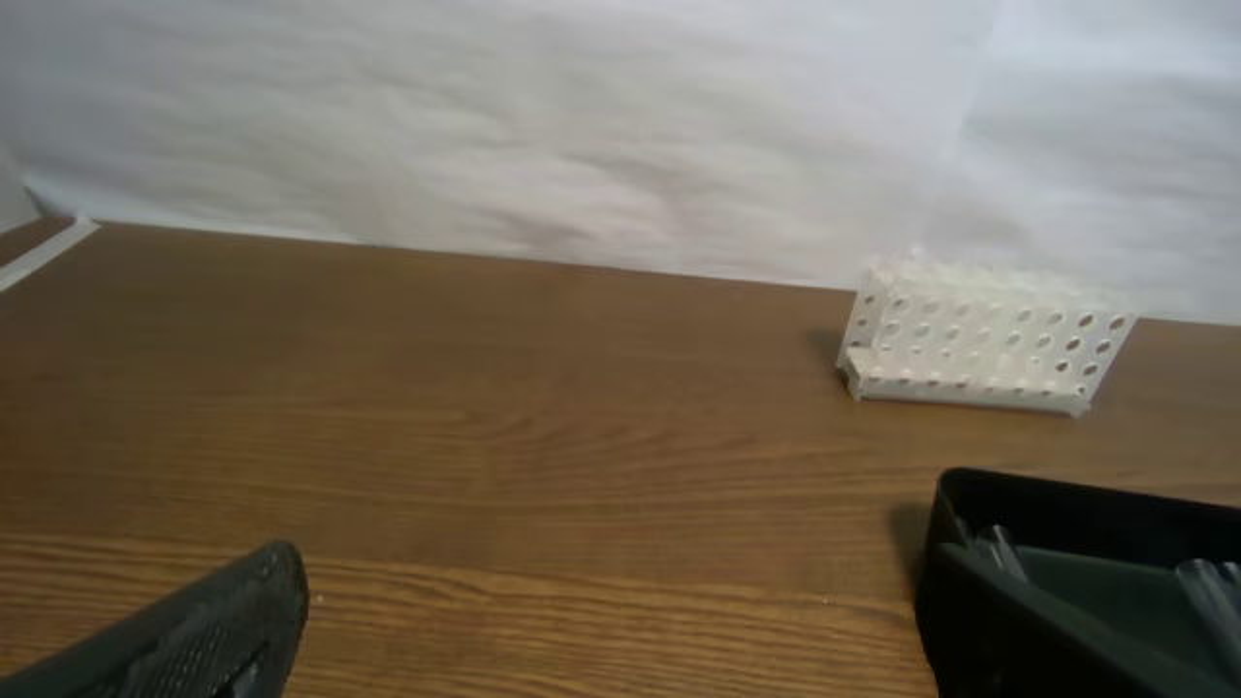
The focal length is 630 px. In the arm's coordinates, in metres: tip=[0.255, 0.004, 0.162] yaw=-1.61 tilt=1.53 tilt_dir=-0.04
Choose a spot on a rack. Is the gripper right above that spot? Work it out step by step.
Rack: pixel (986, 340)
Going straight down, the gripper lands: below the image
Offset right in the image ≈ 0.263 m
Offset up in the image ≈ 0.348 m
Image right, in the arm's axes = (cos(yaw), sin(yaw)) = (cos(-1.61), sin(-1.61)) = (-0.039, -0.999)
Image up, in the arm's axes = (-sin(yaw), cos(yaw)) = (0.999, -0.039)
Move = offset right · image right + offset up · image up = 0.263 · (-0.039, -0.999) + 0.348 · (0.999, -0.039) = (0.337, -0.276) m
New position = tip + move = (0.255, 0.004) + (0.337, -0.276) = (0.592, -0.272) m
Length of the move = √(0.337² + (-0.276)²) = 0.436 m
Lined up (within 0.02 m)? 0.436 ≥ 0.02, so no
